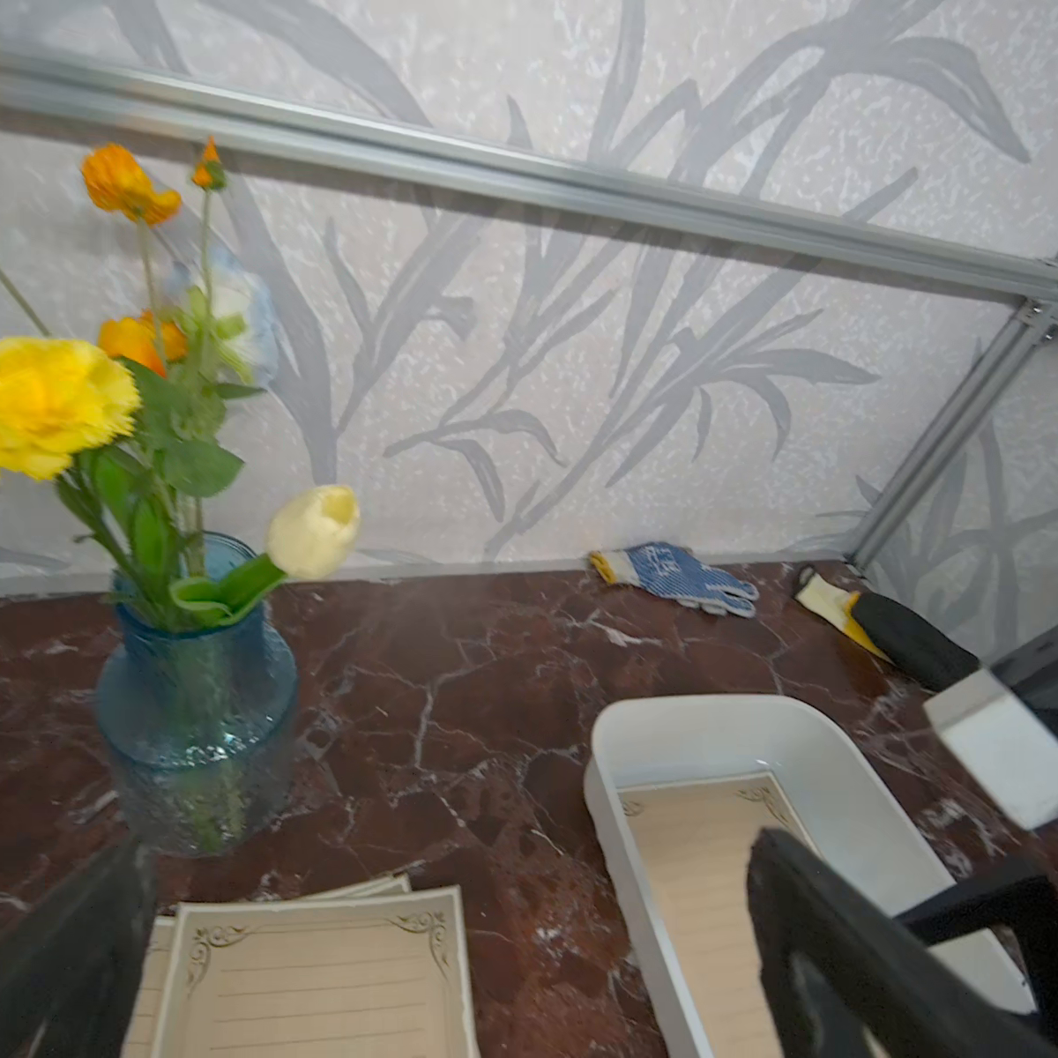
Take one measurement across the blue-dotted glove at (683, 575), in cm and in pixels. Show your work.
True size ≈ 20.2 cm
Edges: (600, 551), (757, 598)
Size in the image = √((757 - 600)² + (598 - 551)²) = 164 px
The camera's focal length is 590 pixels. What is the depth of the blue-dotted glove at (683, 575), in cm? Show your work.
Distance = focal length × true size / size in the image = 590 × 20.2 / 164 = 72.7 cm
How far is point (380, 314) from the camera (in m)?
0.521
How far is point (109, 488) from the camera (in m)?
0.284
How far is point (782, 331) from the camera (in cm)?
65.2
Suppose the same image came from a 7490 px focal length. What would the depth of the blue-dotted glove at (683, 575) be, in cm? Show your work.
Distance = focal length × true size / size in the image = 7490 × 20.2 / 164 = 922.5 cm
